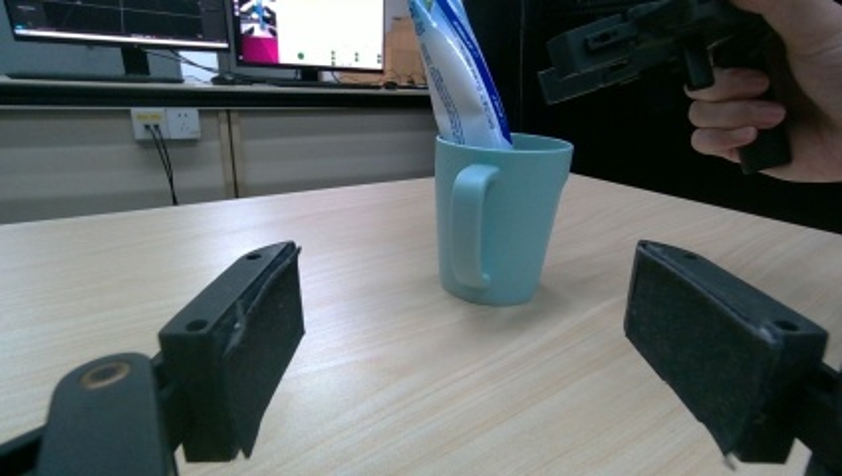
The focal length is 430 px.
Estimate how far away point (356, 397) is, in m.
0.193
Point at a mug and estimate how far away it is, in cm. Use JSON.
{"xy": [499, 185], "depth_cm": 24.0}
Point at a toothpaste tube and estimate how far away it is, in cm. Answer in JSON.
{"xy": [469, 112], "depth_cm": 25.8}
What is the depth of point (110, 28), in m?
1.354
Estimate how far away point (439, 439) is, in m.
0.173
